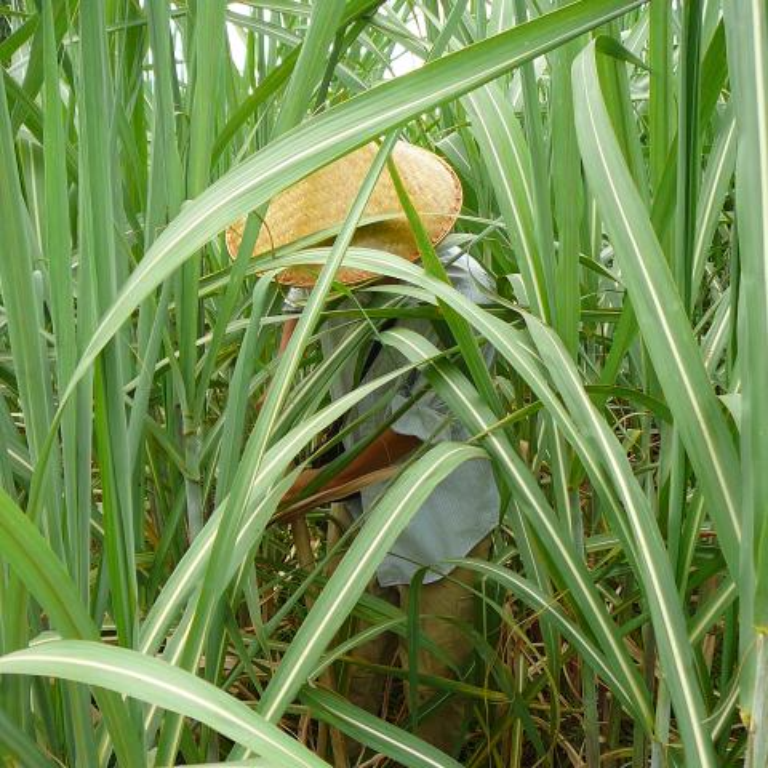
Report the depth value at the gray garment.
[A] 1.5 meters
[B] 3.3 meters
[C] 7.0 meters
Answer: [B]
Work out how long the straw hat is. Round it.
Answer: 0.4 meters
